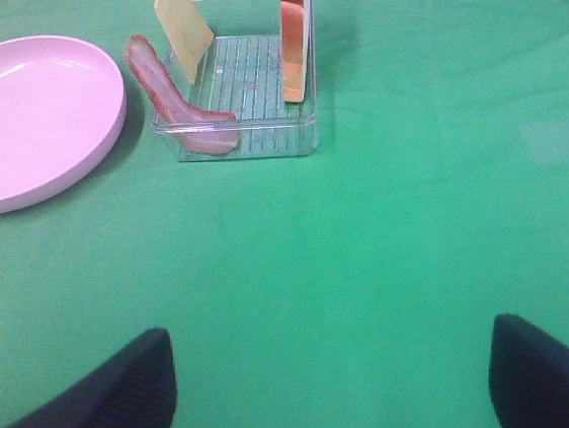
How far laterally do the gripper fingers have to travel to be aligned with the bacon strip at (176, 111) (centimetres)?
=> Left by 11.2 centimetres
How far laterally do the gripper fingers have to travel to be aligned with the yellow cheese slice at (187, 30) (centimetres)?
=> Left by 11.8 centimetres
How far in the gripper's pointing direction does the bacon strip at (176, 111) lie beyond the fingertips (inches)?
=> 12.5 inches
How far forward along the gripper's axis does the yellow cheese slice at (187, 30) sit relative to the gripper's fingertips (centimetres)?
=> 41.1 centimetres
